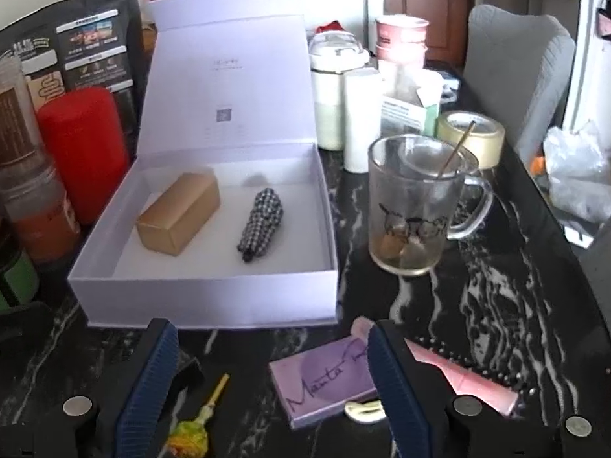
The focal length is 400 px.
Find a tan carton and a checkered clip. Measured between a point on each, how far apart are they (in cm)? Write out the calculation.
Tan carton: pixel (179, 214), depth ≈ 39.3 cm
Checkered clip: pixel (260, 223), depth ≈ 39.1 cm
Difference in the image plane ≈ 8.2 cm
Depth difference = 39.3 - 39.1 = 0.2 cm
Total distance = sqrt(difference in the image plane^2 + depth difference^2) = sqrt(8.2^2 + 0.2^2) = 8.2 cm
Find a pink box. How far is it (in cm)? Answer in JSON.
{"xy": [470, 378], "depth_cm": 22.3}
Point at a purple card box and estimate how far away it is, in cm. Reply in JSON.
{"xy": [327, 378], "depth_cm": 26.0}
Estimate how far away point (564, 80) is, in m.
0.493
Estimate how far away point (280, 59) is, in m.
0.503
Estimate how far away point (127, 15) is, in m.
0.460
